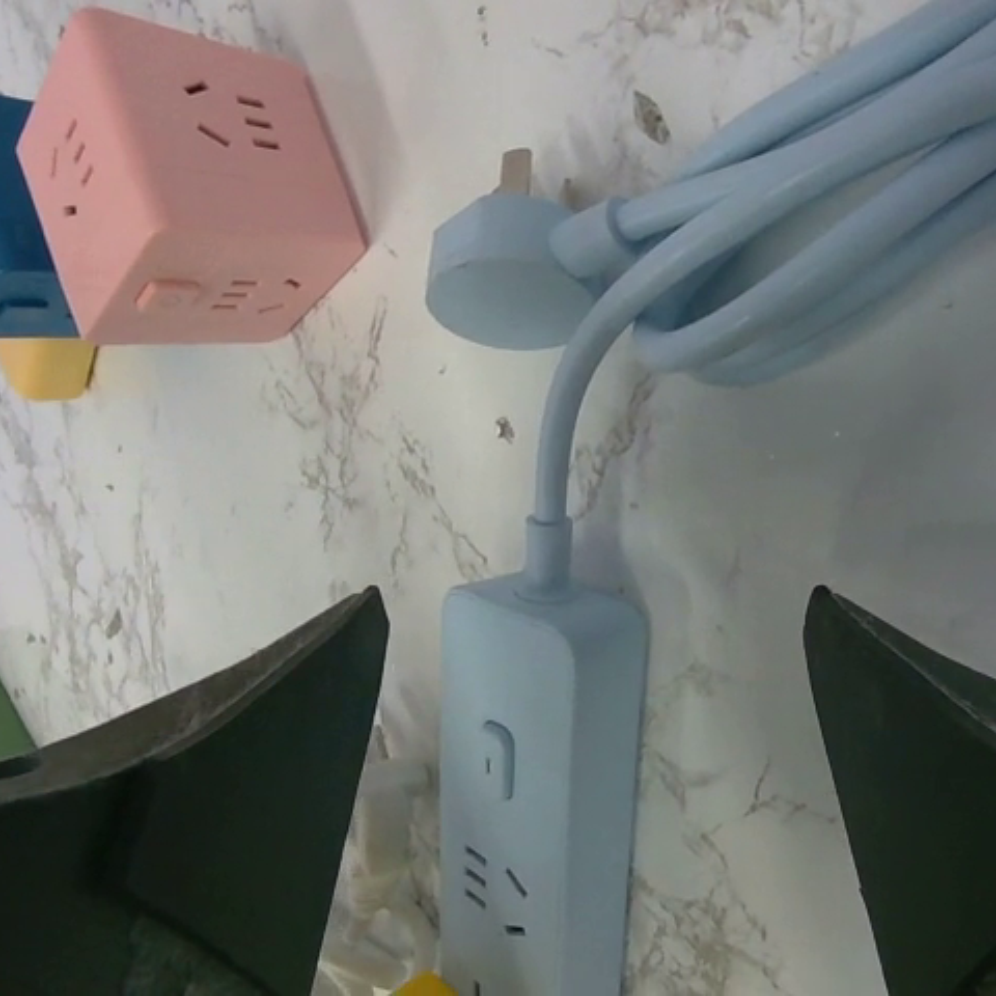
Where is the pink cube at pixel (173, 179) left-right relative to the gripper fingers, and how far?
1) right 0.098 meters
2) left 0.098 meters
2
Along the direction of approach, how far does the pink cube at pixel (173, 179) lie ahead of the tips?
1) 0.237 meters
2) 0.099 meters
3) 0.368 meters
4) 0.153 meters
2
